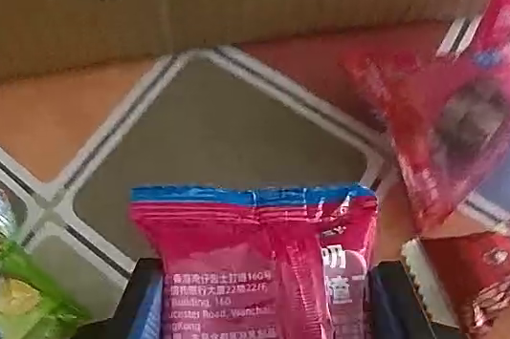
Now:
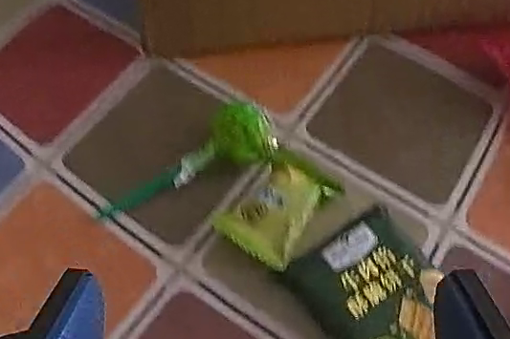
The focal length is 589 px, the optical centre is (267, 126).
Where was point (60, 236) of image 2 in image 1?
out of view
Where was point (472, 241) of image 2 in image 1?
out of view
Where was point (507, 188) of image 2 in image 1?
hidden
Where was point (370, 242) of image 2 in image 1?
out of view
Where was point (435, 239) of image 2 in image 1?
out of view
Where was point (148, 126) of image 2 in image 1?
out of view
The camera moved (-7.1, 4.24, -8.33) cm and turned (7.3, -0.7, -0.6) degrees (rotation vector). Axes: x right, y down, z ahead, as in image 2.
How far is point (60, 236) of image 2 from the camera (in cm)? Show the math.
Same point in image 1: out of view, so can't triangulate
Depth ~ 21.1 cm
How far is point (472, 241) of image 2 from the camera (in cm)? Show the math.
Same point in image 1: out of view, so can't triangulate
Depth ~ 21.4 cm
